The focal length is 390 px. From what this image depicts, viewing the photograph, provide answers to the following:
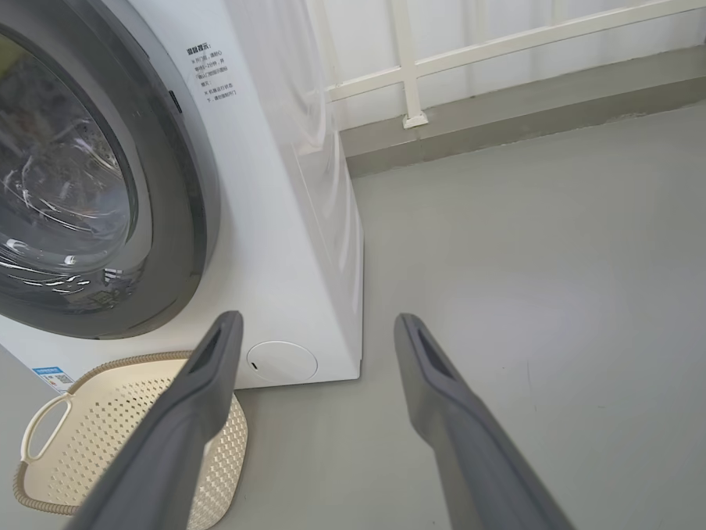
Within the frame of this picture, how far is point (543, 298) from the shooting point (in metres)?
0.63

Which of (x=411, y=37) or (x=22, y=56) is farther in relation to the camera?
(x=411, y=37)

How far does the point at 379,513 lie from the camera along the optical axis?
1.437 ft

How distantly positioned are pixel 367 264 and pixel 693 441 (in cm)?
53.7

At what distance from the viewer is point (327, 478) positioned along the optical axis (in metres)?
0.48

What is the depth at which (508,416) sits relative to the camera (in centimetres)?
49.6

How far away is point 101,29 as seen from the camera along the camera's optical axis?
25.1 centimetres

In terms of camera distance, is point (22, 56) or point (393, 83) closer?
point (22, 56)

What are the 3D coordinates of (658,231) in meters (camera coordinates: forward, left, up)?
(0.683, -0.509, 0.056)

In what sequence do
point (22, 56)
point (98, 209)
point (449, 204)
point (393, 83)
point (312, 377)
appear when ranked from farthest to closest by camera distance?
point (393, 83), point (449, 204), point (312, 377), point (98, 209), point (22, 56)

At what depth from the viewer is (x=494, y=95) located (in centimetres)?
116.7

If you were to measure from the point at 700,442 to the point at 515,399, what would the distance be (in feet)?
0.59

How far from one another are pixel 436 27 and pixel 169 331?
1012mm

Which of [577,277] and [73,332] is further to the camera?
[577,277]

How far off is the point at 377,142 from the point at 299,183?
75.1cm

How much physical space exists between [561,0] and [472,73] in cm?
26.0

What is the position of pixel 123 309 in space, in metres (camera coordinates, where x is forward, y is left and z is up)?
(0.429, 0.274, -0.053)

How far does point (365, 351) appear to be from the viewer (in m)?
0.63

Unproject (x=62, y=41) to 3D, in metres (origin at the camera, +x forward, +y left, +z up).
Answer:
(0.262, 0.224, 0.174)

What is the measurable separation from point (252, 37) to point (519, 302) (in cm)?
53.6

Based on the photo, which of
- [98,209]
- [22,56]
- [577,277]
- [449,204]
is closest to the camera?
[22,56]

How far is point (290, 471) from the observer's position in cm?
50.0

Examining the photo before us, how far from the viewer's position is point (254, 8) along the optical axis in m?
0.33
